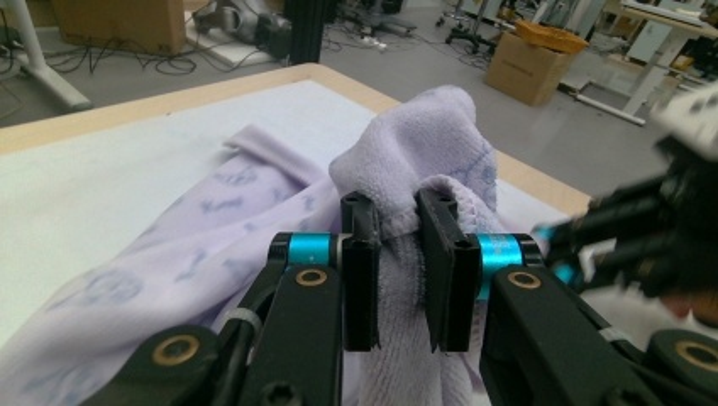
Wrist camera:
- From where this photo was taken, how far away is the surface at 585,207?
A) 24 centimeters
B) 15 centimeters
C) 40 centimeters
- C
- How far into the scene is the surface at 425,268, counting from the camera?
A) 6 centimeters
B) 9 centimeters
C) 14 centimeters
D) 22 centimeters
- B
- Range to the surface at 71,192?
A) 25 centimeters
B) 14 centimeters
C) 43 centimeters
- A
- Guess how far the surface at 635,61 is from the lens.
A) 86 centimeters
B) 184 centimeters
C) 40 centimeters
D) 393 centimeters
- D
- Could you estimate how far the surface at 212,26 is from the camera?
A) 216 centimeters
B) 453 centimeters
- A
